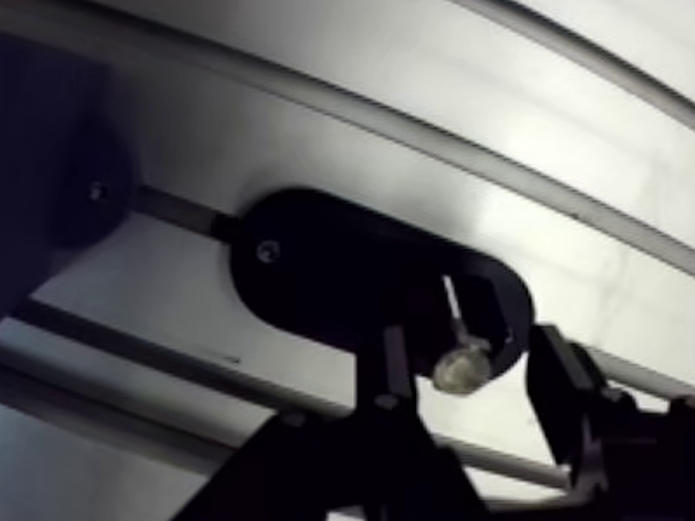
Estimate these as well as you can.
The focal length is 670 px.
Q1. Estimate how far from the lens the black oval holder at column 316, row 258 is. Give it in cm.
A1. It's 20.6 cm away.

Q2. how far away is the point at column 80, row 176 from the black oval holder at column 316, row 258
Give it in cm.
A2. Just about 7.7 cm.

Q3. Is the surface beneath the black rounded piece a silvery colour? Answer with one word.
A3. Yes

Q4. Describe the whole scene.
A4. A gripper with dark jaws reaches over a shiny silver surface crossed by long grooves. A black piece with rounded ends rests on the surface, and a small, pale, shiny object is near the jaws. Part of another dark object shows at the left edge.

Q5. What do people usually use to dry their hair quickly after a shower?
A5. A hair dryer

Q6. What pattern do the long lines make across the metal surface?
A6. Roughly parallel diagonal grooves

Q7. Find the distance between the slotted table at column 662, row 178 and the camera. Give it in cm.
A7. The camera is 22.3 cm from the slotted table at column 662, row 178.

